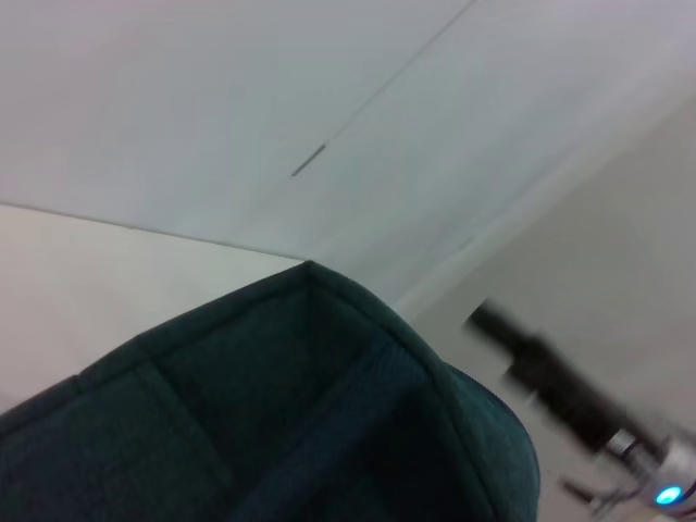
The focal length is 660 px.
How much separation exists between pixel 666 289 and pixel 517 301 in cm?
30.8

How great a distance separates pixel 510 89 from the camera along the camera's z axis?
74.9cm

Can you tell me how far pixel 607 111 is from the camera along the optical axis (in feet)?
3.47

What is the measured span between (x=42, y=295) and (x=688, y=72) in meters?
1.13

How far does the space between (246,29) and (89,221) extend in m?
0.19

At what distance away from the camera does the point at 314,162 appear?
2.046ft

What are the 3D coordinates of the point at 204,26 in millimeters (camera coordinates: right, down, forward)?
(-81, -142, 398)

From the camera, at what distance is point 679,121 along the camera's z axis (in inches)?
54.75

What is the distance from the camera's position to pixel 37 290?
401mm

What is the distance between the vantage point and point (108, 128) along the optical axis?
0.42 m

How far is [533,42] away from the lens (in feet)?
2.22

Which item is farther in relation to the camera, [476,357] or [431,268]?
[476,357]

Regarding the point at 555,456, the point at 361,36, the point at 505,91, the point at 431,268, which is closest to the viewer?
the point at 361,36

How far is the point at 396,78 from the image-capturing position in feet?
1.90

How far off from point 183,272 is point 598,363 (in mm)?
1179

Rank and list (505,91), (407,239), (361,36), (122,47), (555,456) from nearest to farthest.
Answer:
(122,47) → (361,36) → (505,91) → (407,239) → (555,456)

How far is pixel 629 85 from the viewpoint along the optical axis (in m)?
1.00

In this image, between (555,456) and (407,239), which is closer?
(407,239)

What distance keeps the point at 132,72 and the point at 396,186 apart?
0.45 m

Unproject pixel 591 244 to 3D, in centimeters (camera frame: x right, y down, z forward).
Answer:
(55.1, -4.4, 147.1)

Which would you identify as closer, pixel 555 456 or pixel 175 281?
pixel 175 281

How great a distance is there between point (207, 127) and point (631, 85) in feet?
2.53

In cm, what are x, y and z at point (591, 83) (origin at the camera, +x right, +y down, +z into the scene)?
(33.2, -24.0, 88.8)
